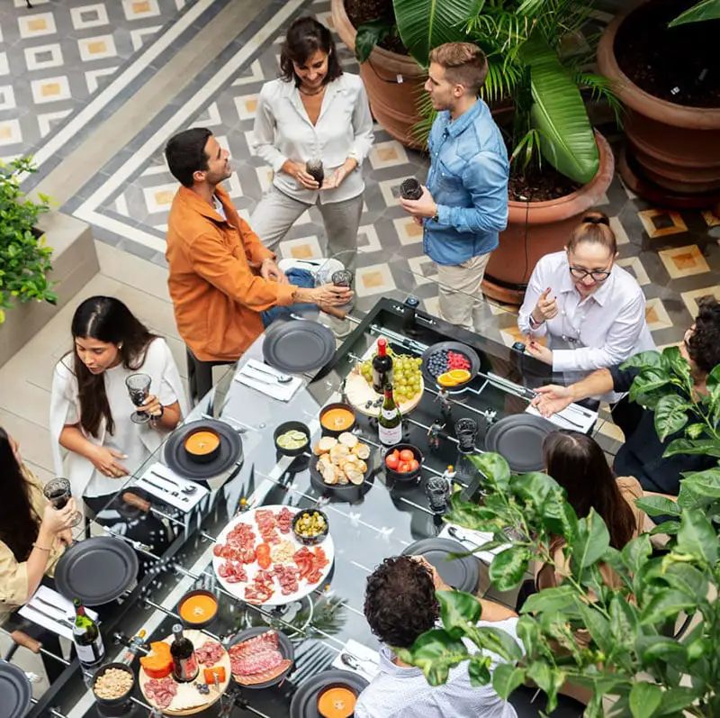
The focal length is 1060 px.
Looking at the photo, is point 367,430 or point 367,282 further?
point 367,282

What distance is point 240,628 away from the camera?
3.04m

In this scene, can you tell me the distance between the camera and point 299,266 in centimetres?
423

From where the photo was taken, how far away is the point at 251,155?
602cm

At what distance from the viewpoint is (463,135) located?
4.05 m

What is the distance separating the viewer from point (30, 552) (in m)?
3.43

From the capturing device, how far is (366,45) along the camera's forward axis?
17.2 feet

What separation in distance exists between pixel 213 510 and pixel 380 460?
0.55m

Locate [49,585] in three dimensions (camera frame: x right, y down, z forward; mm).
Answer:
(-973, 707, 3312)

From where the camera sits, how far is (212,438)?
136 inches

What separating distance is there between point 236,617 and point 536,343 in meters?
1.46

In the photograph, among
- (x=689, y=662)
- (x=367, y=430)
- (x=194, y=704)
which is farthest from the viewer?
(x=367, y=430)

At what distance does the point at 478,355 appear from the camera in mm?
3639

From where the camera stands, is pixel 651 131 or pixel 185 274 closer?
pixel 185 274

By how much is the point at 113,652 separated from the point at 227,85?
4.22 m

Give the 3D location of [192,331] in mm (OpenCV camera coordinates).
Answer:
(-659, -110, 4160)

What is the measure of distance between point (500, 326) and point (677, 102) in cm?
235

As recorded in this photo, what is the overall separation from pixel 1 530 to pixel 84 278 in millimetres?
2282

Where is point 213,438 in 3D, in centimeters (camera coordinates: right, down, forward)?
(-48, 26, 345)

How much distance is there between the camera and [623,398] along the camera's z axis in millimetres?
3775

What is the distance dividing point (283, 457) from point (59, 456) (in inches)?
37.7

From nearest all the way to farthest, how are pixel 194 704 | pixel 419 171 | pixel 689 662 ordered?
1. pixel 689 662
2. pixel 194 704
3. pixel 419 171

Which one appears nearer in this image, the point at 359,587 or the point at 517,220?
the point at 359,587
